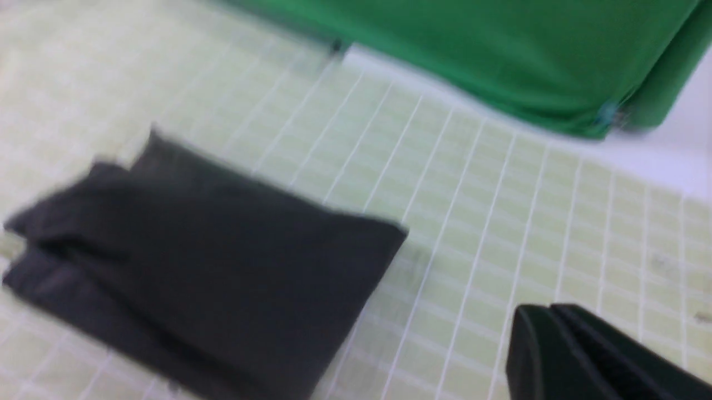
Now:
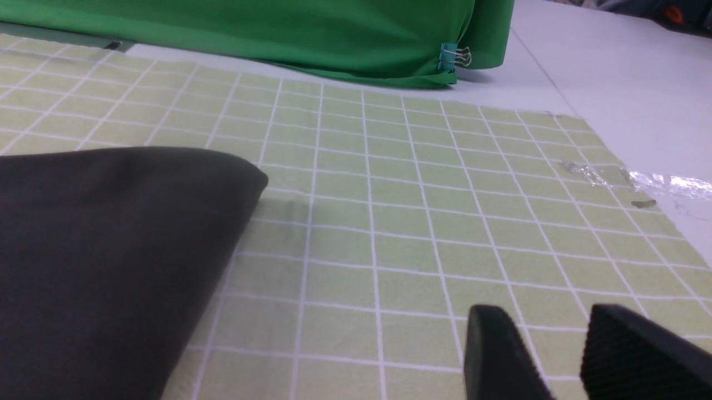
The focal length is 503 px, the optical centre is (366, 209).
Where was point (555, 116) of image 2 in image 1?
[685, 197]
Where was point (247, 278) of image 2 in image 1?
[378, 304]
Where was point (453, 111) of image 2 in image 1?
[586, 174]
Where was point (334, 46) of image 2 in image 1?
[504, 86]
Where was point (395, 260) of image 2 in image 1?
[474, 317]
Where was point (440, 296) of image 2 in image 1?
[493, 354]
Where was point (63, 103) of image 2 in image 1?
[295, 119]
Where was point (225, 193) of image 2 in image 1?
[378, 251]
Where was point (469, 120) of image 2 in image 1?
[597, 187]
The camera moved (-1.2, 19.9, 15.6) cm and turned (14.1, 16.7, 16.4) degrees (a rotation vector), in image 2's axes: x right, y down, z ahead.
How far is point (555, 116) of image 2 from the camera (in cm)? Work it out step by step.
In image 1: (685, 197)
Lens distortion: small
Without the rotation = (685, 197) rotated by (-14.1, -16.7, -16.4) degrees = (512, 255)
Shift in y = 255 - 116 = 139 px
Pixels from centre = 255 - 209 = 46 px
Depth = (focal length * move down - pixels from centre * move ahead) / shift = (503 * 19.9 - 46 * 15.6) / 139 = (10009.7 - 717.6) / 139 = 9292.1 / 139 = 66.8 cm
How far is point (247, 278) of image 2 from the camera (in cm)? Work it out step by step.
In image 1: (378, 304)
Lens distortion: small
Without the rotation = (378, 304) rotated by (-14.1, -16.7, -16.4) degrees = (273, 459)
Shift in y = 459 - 278 = 181 px
Pixels from centre = 459 - 209 = 250 px
Depth = (focal length * move down - pixels from centre * move ahead) / shift = (503 * 19.9 - 250 * 15.6) / 181 = (10009.7 - 3900) / 181 = 6109.7 / 181 = 33.8 cm
